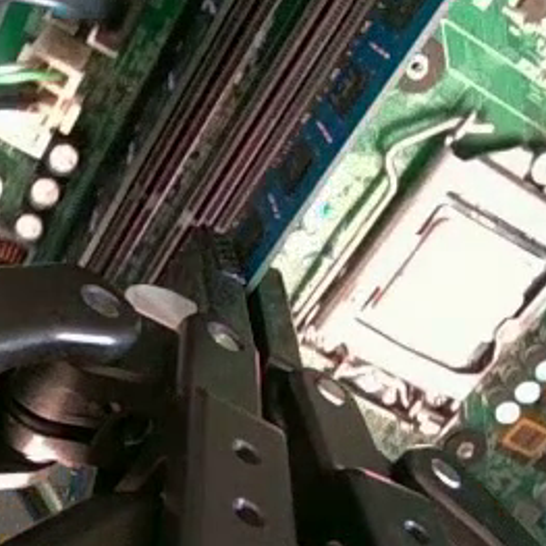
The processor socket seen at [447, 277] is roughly 5.5 cm across.
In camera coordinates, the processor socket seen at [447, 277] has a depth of 19.1 cm.
